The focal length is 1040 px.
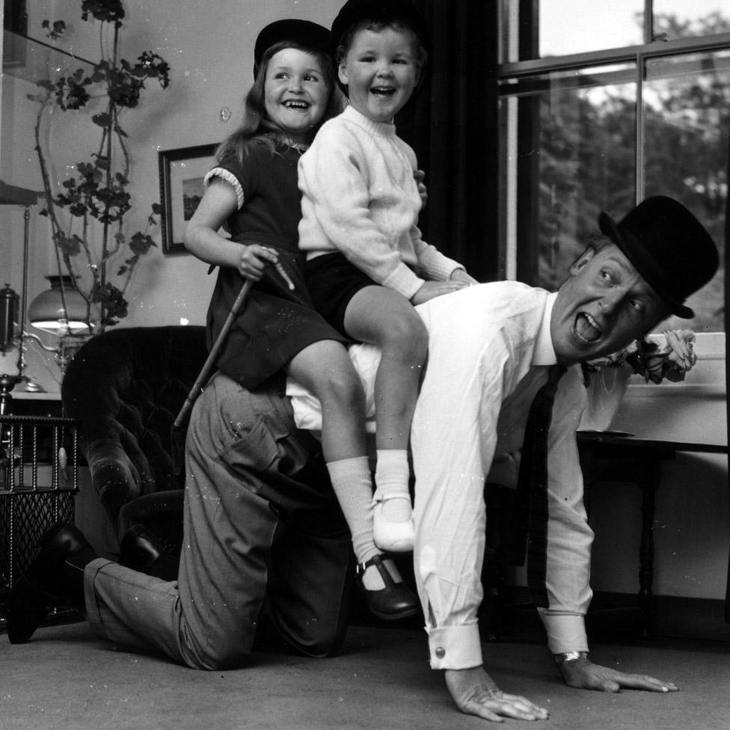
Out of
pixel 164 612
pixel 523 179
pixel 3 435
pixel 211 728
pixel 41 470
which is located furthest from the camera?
pixel 41 470

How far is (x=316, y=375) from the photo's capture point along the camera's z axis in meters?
2.18

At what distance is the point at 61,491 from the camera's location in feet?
10.5

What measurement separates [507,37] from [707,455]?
5.77 feet

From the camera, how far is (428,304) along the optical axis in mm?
2213

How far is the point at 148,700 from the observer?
207 centimetres

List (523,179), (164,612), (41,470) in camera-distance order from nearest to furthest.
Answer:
(164,612), (523,179), (41,470)

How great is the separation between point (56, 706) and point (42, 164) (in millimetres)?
3403

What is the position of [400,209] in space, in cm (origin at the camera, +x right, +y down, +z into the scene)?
(8, -36, 238)

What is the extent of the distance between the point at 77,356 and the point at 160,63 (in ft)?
5.73

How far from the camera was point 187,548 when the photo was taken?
2.42 meters

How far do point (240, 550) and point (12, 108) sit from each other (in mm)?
3397

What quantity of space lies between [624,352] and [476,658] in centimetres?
153

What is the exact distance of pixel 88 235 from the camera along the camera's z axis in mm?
4926

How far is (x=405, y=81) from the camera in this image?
2352mm

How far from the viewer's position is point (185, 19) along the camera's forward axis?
4.72 m

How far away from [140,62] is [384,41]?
2.75 meters

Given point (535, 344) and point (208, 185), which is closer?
point (535, 344)

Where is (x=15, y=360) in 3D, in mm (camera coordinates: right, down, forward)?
(-1620, -23, 4820)

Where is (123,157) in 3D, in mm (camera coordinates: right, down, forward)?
(-1136, -974, 4883)

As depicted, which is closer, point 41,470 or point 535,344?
point 535,344

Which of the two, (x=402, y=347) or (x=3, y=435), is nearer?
(x=402, y=347)

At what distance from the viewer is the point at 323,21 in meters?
4.27
